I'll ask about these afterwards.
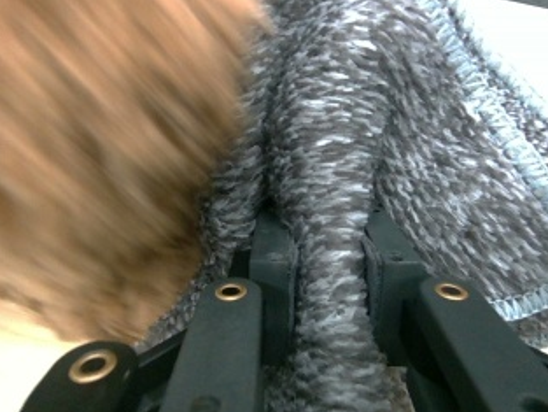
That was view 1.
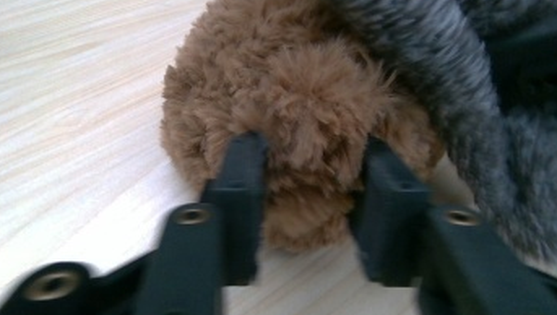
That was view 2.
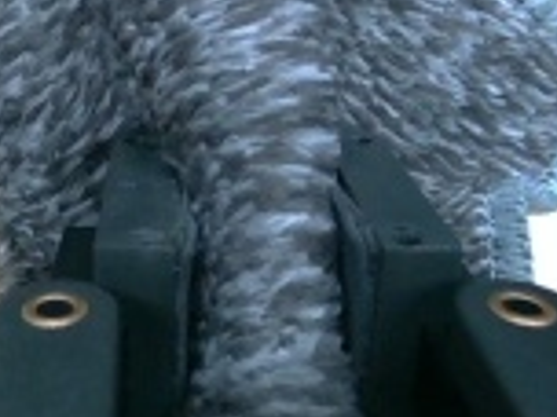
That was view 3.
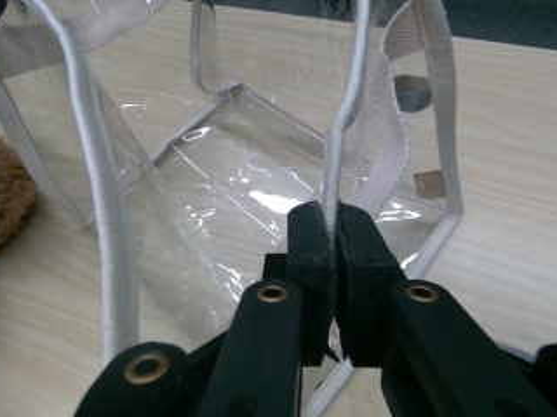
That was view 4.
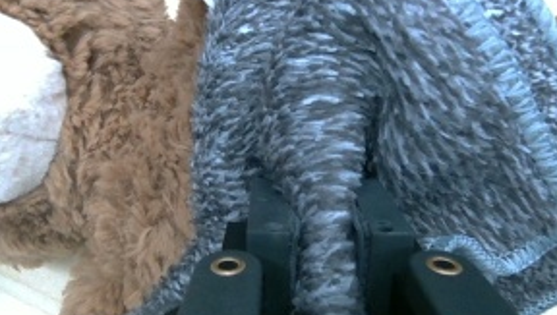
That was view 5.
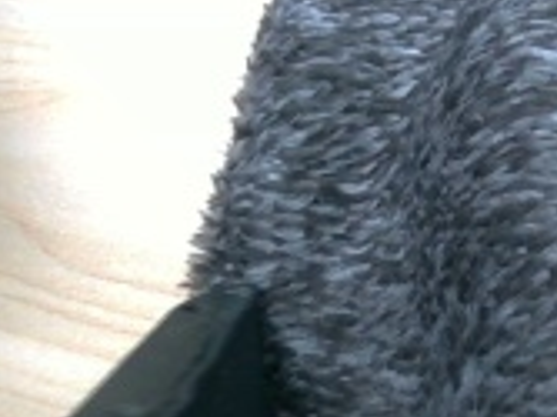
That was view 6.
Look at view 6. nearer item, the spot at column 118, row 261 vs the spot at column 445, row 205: The spot at column 445, row 205
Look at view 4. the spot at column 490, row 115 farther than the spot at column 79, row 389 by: 0.053 metres
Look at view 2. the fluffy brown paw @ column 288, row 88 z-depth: 0.094 metres
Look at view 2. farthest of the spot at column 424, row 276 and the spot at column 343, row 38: The spot at column 343, row 38
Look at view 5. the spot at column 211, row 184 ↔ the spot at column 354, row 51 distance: 0.045 metres
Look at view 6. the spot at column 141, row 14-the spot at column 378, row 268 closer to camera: The spot at column 378, row 268
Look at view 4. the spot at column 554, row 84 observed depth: 0.326 metres
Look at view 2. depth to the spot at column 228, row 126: 0.106 metres
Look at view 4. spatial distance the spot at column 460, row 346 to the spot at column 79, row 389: 0.288 metres
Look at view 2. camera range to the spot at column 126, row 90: 0.233 metres
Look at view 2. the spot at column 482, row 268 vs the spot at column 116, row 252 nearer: The spot at column 482, row 268
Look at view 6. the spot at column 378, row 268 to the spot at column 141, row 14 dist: 0.081 metres
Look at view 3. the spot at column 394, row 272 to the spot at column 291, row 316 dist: 0.011 metres
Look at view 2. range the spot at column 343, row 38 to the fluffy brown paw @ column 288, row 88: 0.021 metres
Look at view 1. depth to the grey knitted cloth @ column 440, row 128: 0.094 metres
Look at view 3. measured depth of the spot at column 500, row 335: 0.070 metres
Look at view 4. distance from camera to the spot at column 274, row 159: 0.338 metres
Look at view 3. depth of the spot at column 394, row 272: 0.076 metres
